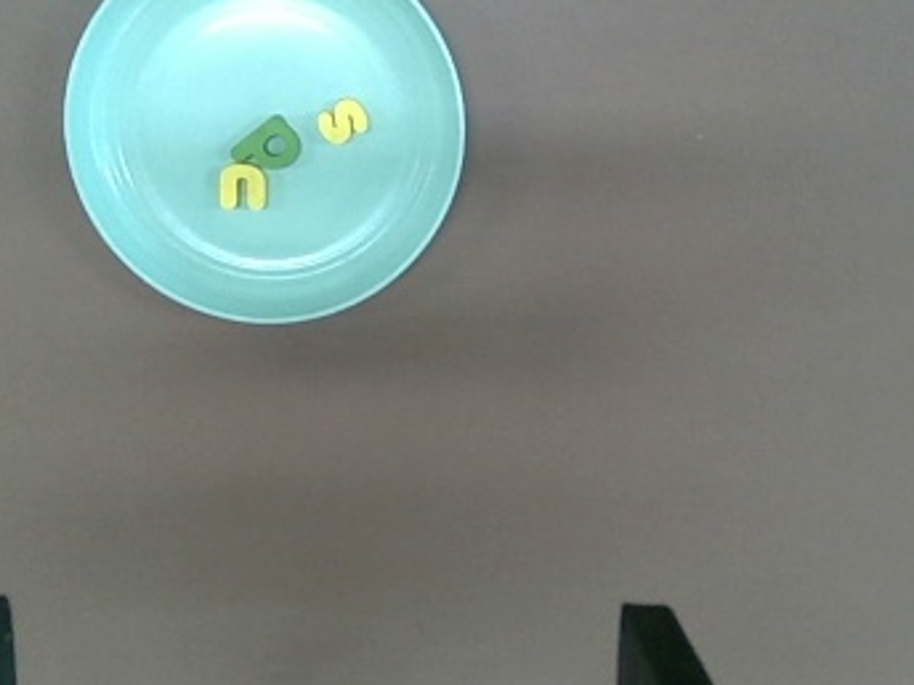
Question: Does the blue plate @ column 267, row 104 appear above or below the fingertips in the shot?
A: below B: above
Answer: B

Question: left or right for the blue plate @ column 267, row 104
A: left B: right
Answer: A

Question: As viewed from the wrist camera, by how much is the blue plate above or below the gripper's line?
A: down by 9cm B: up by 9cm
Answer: B

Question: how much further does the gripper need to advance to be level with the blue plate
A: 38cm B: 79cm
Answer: A

